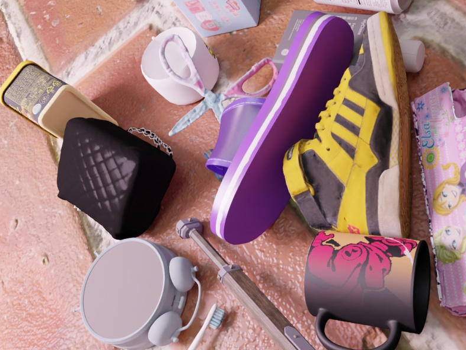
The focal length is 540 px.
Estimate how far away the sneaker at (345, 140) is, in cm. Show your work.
Edge pixels: (372, 14), (371, 235)
Actual size across the view ≈ 23.4 cm
Size in pixels = sqrt((372 - 371)^2 + (235 - 14)^2) = 221 px
Depth = focal length * actual size / size in pixels = 540 * 23.4 / 221 = 57.2 cm
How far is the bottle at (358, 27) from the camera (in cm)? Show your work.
Edge pixels: (275, 50), (425, 53)
Actual size across the view ≈ 18.2 cm
Size in pixels = sqrt((425 - 275)^2 + (53 - 50)^2) = 150 px
Depth = focal length * actual size / size in pixels = 540 * 18.2 / 150 = 65.5 cm
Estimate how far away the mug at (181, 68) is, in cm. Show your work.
Edge pixels: (149, 42), (202, 97)
Actual size across the view ≈ 10.6 cm
Size in pixels = sqrt((202 - 149)^2 + (97 - 42)^2) = 76 px
Depth = focal length * actual size / size in pixels = 540 * 10.6 / 76 = 75.3 cm
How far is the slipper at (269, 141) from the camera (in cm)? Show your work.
Edge pixels: (344, 19), (229, 244)
Actual size across the view ≈ 28.2 cm
Size in pixels = sqrt((344 - 229)^2 + (244 - 19)^2) = 253 px
Depth = focal length * actual size / size in pixels = 540 * 28.2 / 253 = 60.2 cm
